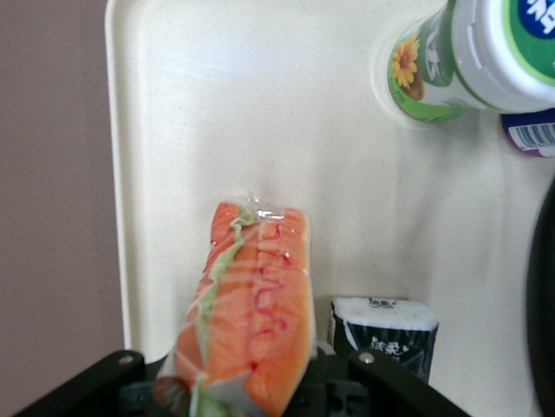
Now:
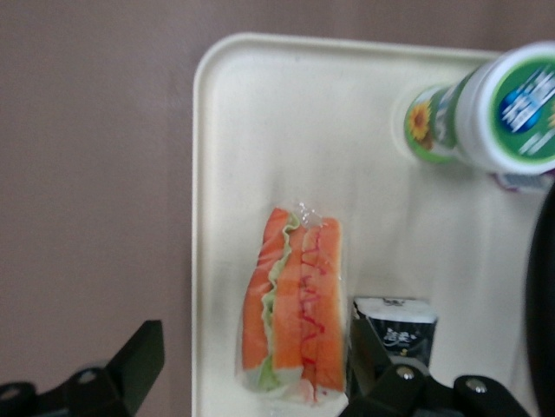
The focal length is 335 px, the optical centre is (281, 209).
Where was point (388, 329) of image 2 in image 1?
[373, 338]
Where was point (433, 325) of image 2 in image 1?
[431, 333]
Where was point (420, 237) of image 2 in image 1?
[413, 219]
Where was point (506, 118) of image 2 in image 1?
[533, 11]
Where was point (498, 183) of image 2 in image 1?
[512, 145]
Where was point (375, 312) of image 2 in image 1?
[356, 316]
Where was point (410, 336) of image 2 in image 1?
[401, 348]
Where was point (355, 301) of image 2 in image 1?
[332, 301]
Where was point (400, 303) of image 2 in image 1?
[390, 304]
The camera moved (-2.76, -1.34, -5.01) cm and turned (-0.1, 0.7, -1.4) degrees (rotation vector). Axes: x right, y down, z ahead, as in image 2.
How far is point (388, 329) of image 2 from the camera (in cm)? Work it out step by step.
Same point in image 1: (373, 338)
Lens distortion: small
Without the rotation = (373, 338) rotated by (0.1, -0.7, 1.4) degrees = (365, 339)
Shift in x = 365 - 388 = -23 px
Pixels from centre = 365 - 281 = 84 px
Depth = (focal length * move right - pixels from centre * move ahead) / shift = (335 * (-2.76) - 84 * (-5.01)) / (-23) = (-924.6 - (-420.84)) / (-23) = -503.76 / (-23) = 21.9 cm
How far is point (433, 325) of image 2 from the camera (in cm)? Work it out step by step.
Same point in image 1: (431, 333)
Lens distortion: small
Without the rotation = (431, 333) rotated by (0.1, -0.7, 1.4) degrees = (423, 335)
Shift in x = 423 - 433 = -10 px
Pixels from centre = 423 - 281 = 142 px
Depth = (focal length * move right - pixels from centre * move ahead) / shift = (335 * (-2.76) - 142 * (-5.01)) / (-10) = (-924.6 - (-711.42)) / (-10) = -213.18 / (-10) = 21.3 cm
